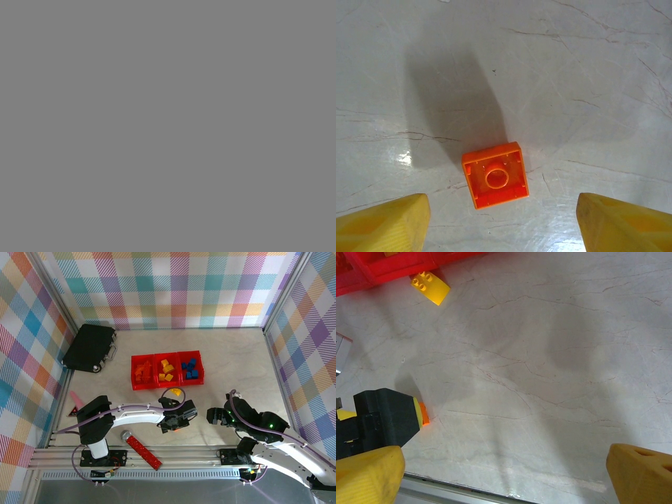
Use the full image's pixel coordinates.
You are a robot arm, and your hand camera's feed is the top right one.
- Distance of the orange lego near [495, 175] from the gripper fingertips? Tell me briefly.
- The straight-line distance between the gripper tips and the orange lego near [495, 175] is 23 mm.
